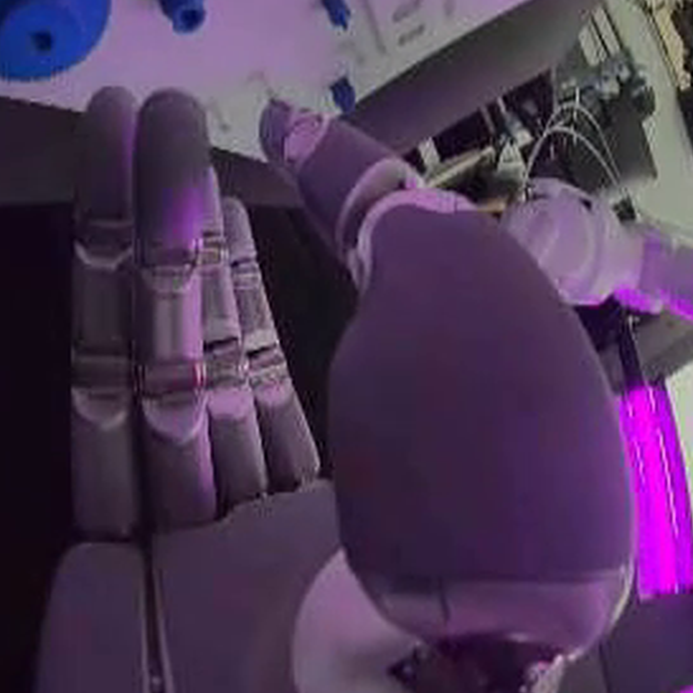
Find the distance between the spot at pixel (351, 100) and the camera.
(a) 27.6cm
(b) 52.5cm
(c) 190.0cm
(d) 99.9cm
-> a
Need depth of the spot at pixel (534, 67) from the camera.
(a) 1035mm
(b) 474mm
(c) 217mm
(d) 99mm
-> b
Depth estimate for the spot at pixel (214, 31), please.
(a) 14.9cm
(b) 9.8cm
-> a
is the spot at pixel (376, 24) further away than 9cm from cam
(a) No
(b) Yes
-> b
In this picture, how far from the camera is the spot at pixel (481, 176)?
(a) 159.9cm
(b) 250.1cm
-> a
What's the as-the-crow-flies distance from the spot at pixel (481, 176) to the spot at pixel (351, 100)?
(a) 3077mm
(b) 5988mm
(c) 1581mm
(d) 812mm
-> c
